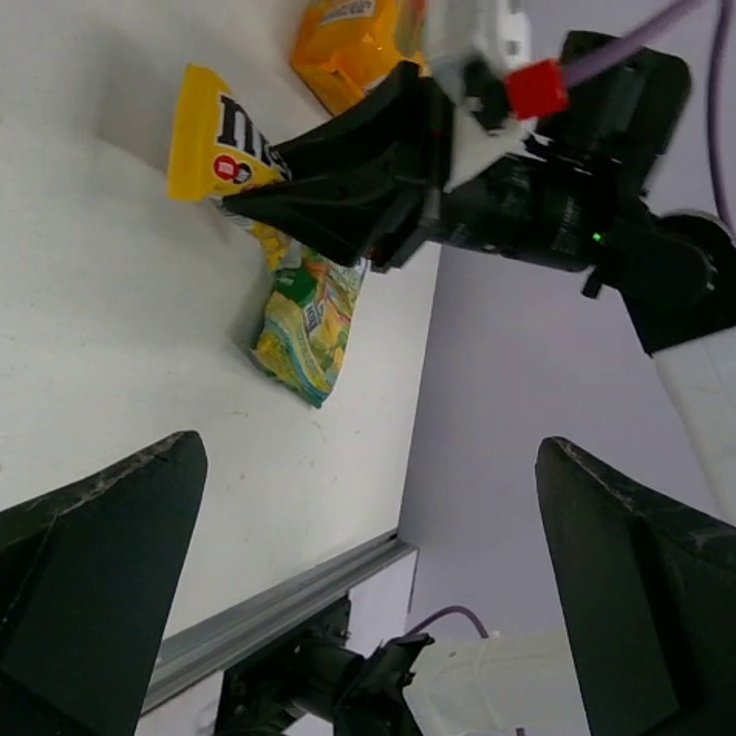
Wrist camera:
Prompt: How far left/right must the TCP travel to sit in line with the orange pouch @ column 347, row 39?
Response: 0.025 m to the left

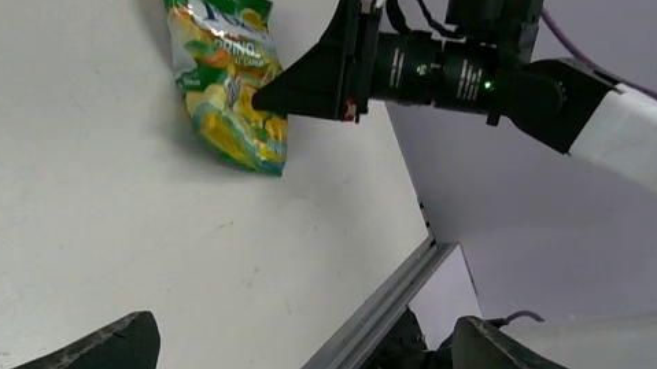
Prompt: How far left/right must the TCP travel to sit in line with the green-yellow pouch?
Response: 0.081 m to the left

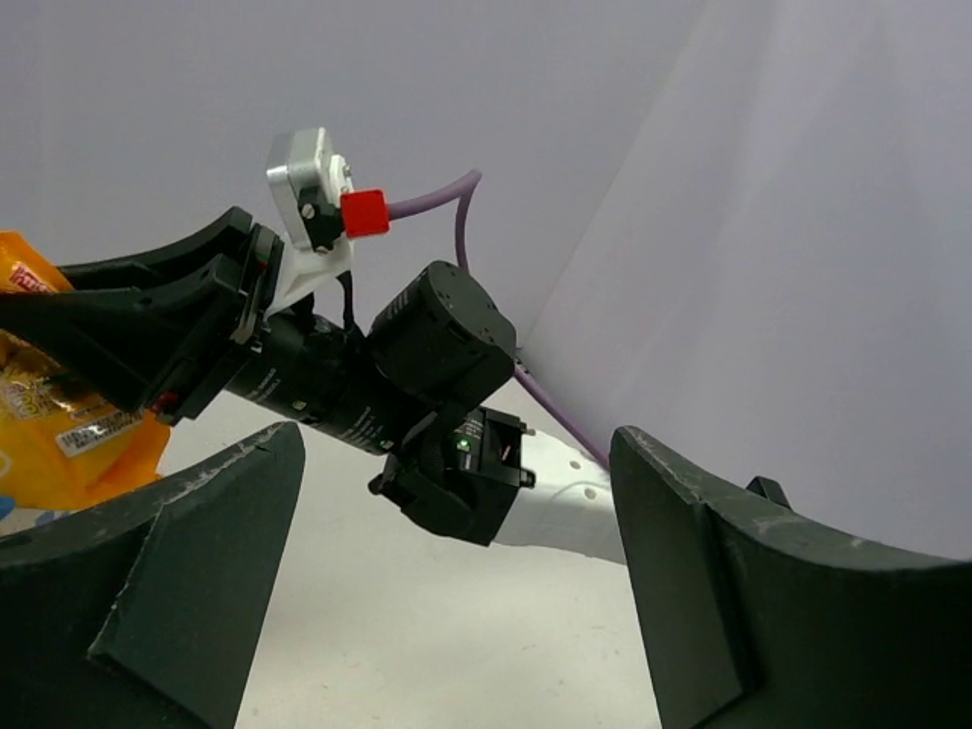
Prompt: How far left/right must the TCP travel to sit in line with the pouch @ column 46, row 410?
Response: 0.197 m to the left

